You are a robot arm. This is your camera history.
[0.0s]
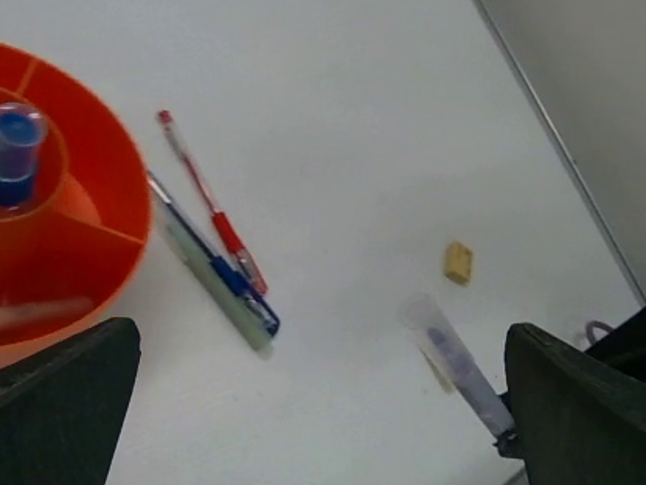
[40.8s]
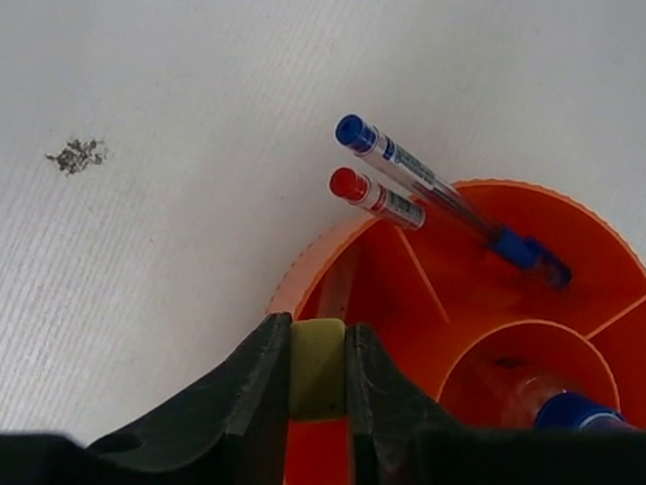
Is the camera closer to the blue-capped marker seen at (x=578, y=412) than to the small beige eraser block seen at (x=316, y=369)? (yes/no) no
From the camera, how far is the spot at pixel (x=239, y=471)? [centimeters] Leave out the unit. 7.5
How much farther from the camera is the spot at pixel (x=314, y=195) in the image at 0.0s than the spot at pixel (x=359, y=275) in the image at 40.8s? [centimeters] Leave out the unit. 26.0
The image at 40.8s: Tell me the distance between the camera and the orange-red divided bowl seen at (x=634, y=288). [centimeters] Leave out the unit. 21.1
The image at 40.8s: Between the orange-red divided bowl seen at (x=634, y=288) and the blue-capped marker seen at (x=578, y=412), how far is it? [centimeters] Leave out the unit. 7.1
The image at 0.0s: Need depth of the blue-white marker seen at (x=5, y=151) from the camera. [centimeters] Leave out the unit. 20.4
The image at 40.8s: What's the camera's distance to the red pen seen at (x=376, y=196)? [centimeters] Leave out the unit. 16.9
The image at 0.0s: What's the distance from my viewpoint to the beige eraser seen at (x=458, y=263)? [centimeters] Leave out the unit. 52.8
